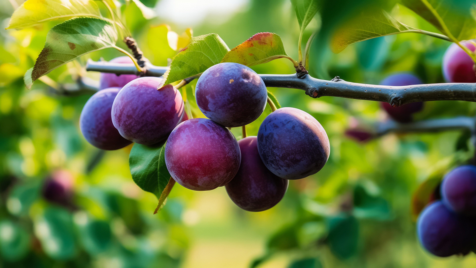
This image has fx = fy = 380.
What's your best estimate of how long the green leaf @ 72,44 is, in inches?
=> 2.7 inches
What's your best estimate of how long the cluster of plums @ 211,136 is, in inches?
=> 6.3 inches
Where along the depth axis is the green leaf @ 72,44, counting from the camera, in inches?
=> 10.3 inches
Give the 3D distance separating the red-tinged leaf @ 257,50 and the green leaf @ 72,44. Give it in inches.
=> 5.0 inches
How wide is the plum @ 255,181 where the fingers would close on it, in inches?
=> 1.7 inches
